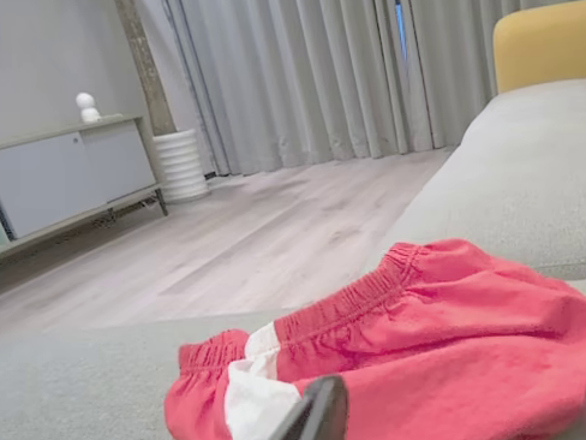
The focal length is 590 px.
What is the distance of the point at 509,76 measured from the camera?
273.5 centimetres

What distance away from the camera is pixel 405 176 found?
313.4cm

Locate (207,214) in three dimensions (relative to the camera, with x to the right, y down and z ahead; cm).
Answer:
(-39.7, -1.2, 315.6)

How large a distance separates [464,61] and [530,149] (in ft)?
9.147

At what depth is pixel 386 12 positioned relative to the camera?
12.341 ft

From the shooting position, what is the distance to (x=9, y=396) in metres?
0.481

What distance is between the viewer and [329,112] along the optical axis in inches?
158.63

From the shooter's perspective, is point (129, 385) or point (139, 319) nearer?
point (129, 385)

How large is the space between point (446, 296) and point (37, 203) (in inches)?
101.36

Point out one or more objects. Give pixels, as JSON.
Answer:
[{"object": "gathered elastic waistband", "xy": [344, 303]}]

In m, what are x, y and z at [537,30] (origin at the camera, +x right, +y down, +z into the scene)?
(1.058, -0.842, 2.623)

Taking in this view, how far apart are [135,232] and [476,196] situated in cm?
246.4

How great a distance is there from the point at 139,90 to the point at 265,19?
2.811 feet

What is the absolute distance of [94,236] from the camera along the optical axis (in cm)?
321.9

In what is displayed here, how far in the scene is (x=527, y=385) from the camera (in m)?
0.235

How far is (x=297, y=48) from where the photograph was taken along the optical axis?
4008 millimetres

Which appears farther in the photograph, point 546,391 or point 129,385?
point 129,385

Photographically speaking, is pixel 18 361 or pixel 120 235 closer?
pixel 18 361
